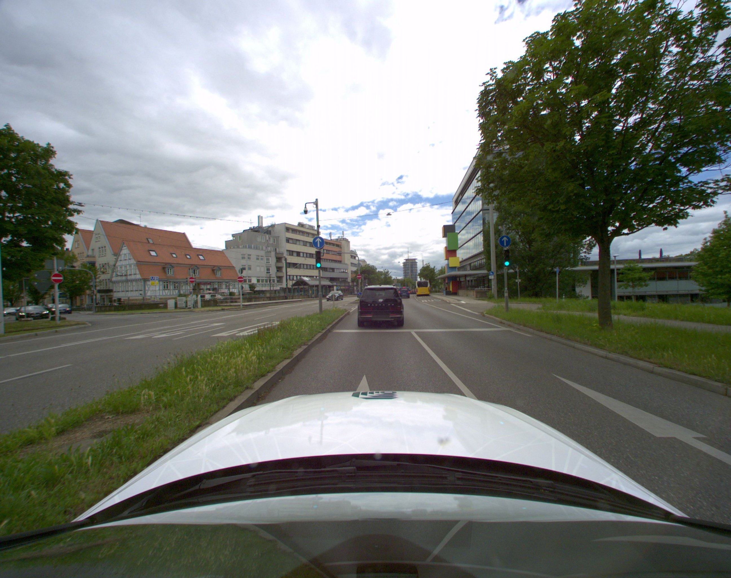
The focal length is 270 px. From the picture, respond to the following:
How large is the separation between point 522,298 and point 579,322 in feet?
53.1

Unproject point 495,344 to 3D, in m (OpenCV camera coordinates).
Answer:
(3.37, 1.52, 7.40)

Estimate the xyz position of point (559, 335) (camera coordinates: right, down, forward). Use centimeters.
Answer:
(530, 133, 766)

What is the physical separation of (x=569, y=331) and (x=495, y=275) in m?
20.7

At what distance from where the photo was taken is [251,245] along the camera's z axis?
75.2 metres

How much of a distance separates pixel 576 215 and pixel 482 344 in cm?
432

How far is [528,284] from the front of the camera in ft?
105

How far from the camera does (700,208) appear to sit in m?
6.83

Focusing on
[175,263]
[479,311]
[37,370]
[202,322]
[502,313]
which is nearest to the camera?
[37,370]

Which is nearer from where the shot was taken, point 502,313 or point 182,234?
point 502,313

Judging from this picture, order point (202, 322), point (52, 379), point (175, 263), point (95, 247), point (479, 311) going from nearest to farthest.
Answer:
point (52, 379)
point (202, 322)
point (479, 311)
point (175, 263)
point (95, 247)

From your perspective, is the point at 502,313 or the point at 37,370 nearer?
the point at 37,370

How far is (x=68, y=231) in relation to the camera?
1767 cm

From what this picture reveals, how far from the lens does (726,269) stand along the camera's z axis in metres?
22.4

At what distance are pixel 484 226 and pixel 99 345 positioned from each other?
34369 millimetres

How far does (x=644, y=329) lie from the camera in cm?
721

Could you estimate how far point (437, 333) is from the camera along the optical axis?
919cm

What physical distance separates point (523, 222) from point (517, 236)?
20739 millimetres

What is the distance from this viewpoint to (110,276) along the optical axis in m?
50.2

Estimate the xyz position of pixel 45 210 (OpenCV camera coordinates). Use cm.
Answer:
(-1877, -438, 1577)

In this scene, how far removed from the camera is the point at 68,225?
17694 millimetres

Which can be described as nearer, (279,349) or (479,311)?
(279,349)

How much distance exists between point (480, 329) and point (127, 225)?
252 feet
